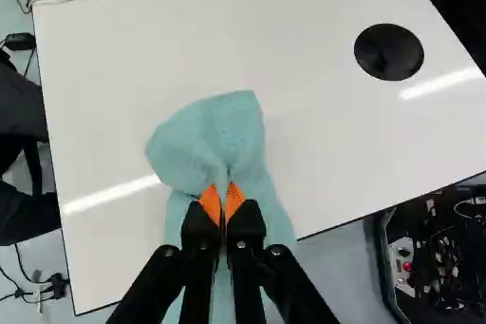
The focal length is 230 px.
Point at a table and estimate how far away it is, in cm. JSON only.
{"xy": [317, 164], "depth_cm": 28.7}
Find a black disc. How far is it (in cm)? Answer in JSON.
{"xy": [390, 52], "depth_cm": 30.7}
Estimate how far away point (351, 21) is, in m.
0.327
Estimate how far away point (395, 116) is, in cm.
28.9
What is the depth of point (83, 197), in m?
0.307
